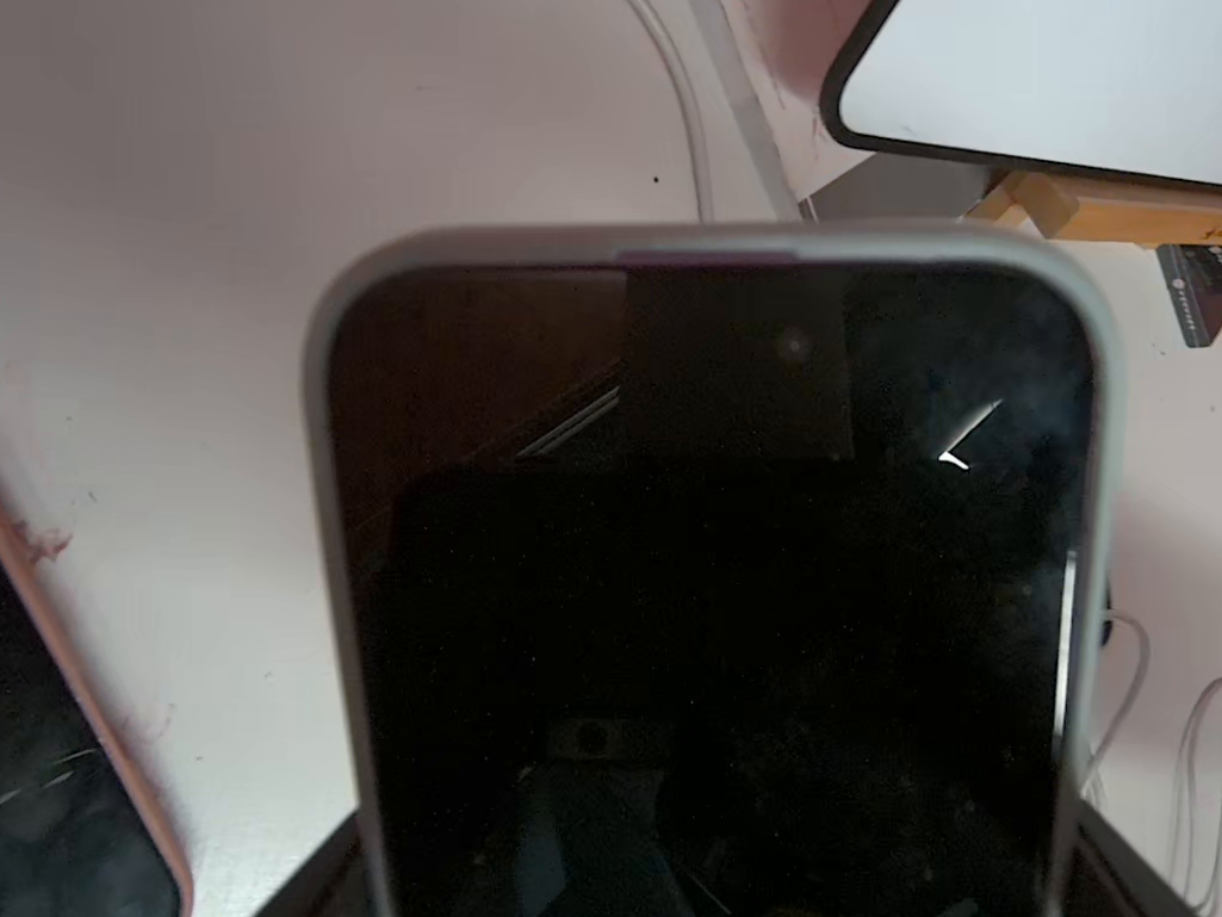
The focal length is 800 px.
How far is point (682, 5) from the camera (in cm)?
28.7
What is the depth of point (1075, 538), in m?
0.071
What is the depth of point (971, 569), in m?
0.072
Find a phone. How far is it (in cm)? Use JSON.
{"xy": [714, 475], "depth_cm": 7.0}
